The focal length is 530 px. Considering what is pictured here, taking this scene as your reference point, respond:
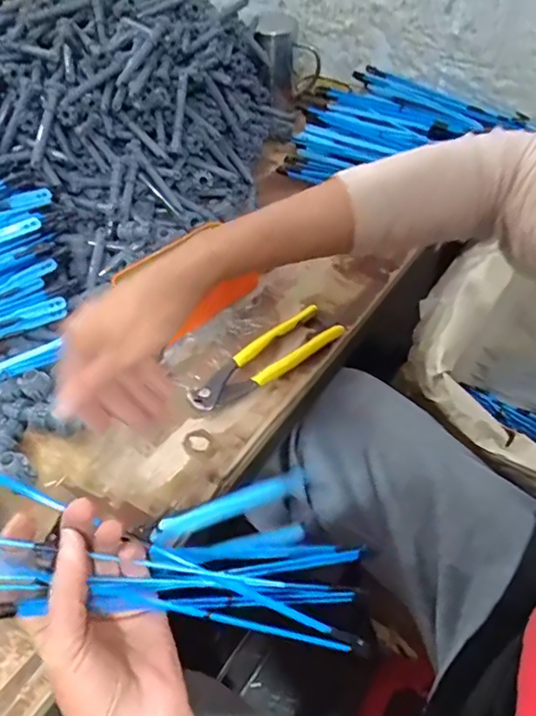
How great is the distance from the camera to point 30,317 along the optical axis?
0.499m

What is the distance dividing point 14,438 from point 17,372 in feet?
0.189

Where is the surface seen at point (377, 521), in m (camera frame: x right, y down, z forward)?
(0.109, 0.162, 0.525)

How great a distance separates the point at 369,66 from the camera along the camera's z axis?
29.44 inches

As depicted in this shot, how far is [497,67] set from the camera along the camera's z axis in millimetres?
647

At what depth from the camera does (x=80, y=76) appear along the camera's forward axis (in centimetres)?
59.9

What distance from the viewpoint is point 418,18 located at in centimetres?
67.0

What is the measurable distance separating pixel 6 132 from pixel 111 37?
16.9 centimetres

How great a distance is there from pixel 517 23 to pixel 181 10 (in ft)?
1.303

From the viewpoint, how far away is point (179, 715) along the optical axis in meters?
0.291

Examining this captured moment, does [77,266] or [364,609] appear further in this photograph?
[364,609]

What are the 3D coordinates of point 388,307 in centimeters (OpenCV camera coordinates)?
(25.3, -10.7, 110.9)

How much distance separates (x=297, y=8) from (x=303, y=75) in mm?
87

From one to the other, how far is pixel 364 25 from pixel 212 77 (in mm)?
253

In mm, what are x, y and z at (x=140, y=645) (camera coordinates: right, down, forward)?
(-75, 169, 311)

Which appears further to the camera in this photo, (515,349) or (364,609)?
(364,609)

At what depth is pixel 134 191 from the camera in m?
0.597

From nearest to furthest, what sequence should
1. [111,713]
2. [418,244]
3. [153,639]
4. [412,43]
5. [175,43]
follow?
[111,713], [153,639], [418,244], [175,43], [412,43]

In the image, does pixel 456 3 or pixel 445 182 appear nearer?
pixel 445 182

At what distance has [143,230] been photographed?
556 millimetres

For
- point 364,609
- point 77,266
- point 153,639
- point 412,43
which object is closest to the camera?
point 153,639

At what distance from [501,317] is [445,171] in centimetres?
55.1

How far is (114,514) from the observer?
0.415m
